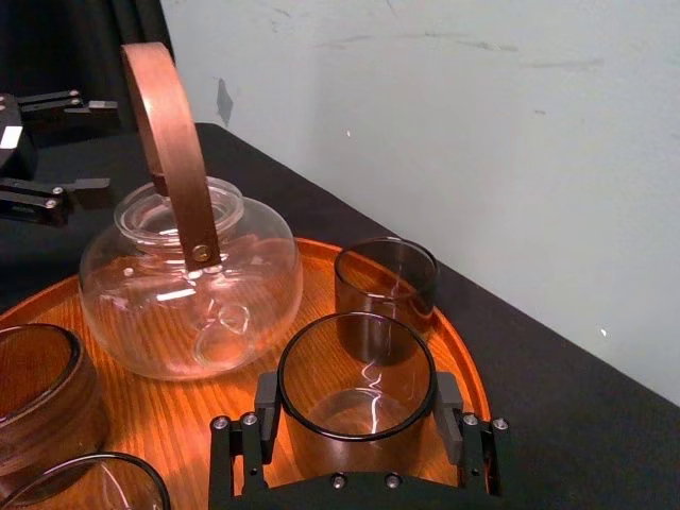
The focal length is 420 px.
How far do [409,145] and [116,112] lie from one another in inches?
9.55

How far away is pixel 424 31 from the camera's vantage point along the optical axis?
336 millimetres

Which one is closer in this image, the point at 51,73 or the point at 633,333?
the point at 633,333

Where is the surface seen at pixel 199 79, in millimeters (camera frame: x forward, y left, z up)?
(767, 264, 337)

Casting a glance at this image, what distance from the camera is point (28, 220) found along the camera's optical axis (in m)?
0.247

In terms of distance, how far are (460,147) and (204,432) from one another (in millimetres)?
281

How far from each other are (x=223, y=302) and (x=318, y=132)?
32.2cm

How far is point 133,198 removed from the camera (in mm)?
267

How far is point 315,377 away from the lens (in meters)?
0.202

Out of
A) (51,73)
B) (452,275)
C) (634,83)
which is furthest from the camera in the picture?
(51,73)

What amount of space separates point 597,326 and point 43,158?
2.414ft

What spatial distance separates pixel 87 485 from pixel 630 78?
366 millimetres

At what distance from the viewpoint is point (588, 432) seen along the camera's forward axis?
24.6 centimetres

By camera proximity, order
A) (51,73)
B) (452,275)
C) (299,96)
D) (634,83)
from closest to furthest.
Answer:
(634,83) < (452,275) < (299,96) < (51,73)

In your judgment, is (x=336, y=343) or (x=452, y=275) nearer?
(x=336, y=343)

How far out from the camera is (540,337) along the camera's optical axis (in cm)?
31.4

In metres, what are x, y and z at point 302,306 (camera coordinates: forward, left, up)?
(0.333, 0.032, -0.036)

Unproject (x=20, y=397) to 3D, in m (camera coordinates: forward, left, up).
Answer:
(0.240, 0.186, -0.079)

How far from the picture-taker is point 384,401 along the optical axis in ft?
0.685

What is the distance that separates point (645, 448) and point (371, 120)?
1.122 feet

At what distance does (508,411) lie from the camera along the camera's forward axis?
0.844ft

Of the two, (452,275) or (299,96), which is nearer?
(452,275)

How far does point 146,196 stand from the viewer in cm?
26.6
